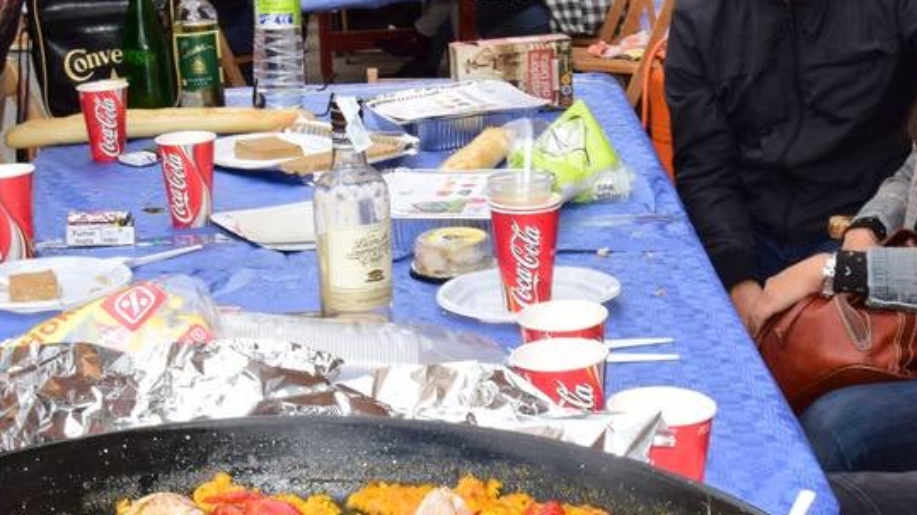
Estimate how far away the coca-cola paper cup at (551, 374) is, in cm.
224.4
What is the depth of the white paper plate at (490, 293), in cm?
299.0
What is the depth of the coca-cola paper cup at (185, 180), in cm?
357.0
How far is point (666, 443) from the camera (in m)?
2.12
